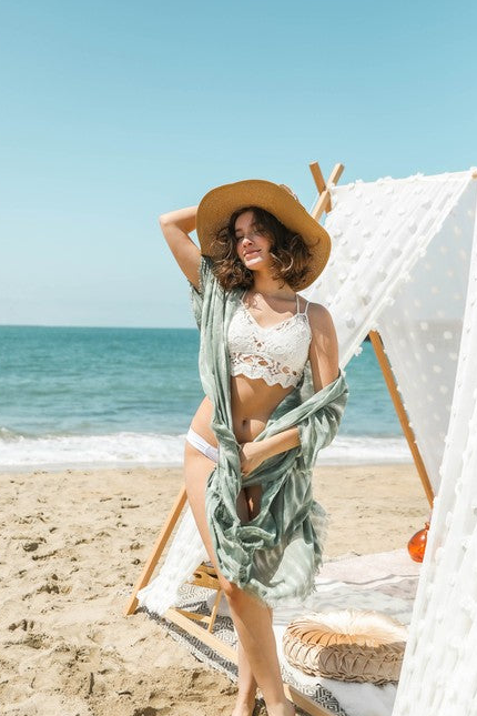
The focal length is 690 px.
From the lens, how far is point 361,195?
361cm

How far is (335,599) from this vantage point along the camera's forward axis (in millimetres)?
4212

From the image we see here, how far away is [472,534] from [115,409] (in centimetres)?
1590

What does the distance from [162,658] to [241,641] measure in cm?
100

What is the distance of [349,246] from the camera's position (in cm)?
355

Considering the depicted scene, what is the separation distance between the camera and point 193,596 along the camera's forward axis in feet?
13.7

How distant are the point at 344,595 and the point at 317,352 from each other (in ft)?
7.66

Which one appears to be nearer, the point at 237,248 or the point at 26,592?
the point at 237,248

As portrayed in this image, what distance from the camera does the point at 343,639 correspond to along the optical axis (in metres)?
3.20

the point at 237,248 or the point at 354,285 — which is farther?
the point at 354,285

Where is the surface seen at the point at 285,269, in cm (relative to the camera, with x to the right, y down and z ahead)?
(17, -32, 254)

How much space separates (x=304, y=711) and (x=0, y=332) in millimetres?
66670

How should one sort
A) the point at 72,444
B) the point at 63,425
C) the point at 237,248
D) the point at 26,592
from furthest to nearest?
the point at 63,425 → the point at 72,444 → the point at 26,592 → the point at 237,248

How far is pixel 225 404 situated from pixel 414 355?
1925 mm

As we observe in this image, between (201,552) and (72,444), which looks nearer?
(201,552)

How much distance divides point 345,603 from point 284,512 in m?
1.93

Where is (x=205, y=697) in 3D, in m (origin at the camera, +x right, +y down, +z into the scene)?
(-0.14, 1.48, 3.01)

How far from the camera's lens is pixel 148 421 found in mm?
15676

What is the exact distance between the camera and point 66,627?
12.2 feet

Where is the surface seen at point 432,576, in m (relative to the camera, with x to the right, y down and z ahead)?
(0.67, 0.76, 2.42)

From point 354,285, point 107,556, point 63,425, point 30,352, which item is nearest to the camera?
point 354,285

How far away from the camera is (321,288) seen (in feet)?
11.8

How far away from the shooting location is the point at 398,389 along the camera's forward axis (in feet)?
14.3
